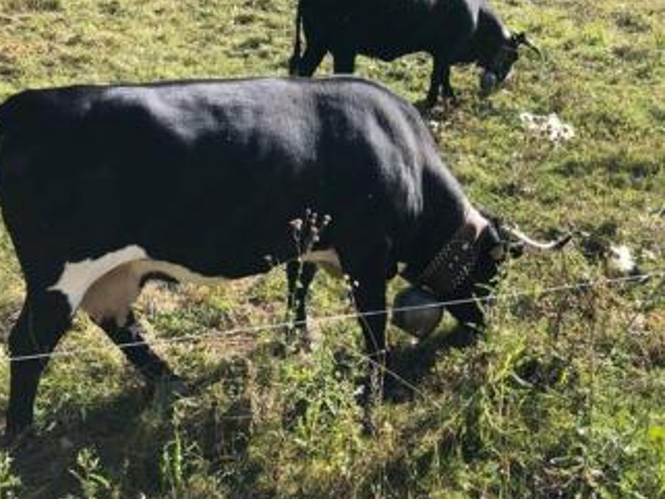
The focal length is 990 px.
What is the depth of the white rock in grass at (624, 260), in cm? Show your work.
Endpoints: (623, 245), (623, 276)
Real span ≈ 20.4 cm
Span in the image = 276 - 245 = 31 px
Distance = focal length × real span / span in the image = 990 × 20.4 / 31 = 651.5 cm
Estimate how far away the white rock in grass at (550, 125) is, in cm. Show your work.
Endpoints: (520, 113), (574, 137)
Real span ≈ 39.2 cm
Span in the image = √((574 - 520)² + (137 - 113)²) = 59 px
Distance = focal length × real span / span in the image = 990 × 39.2 / 59 = 657.8 cm
